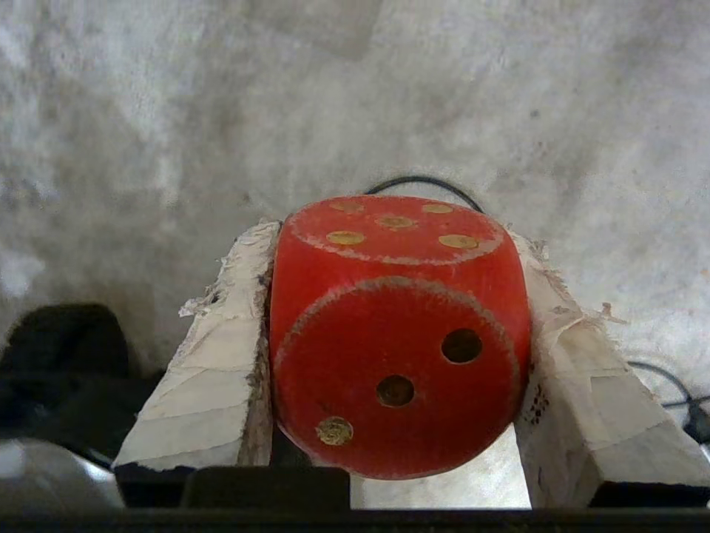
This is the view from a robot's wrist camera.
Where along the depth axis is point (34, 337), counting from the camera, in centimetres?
44.6 cm.

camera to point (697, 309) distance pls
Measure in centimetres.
53.0 cm.

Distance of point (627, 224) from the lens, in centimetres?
49.5 cm.

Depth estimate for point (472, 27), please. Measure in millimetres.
437 mm.

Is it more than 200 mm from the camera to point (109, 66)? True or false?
True.

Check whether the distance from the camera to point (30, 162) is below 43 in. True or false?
True.

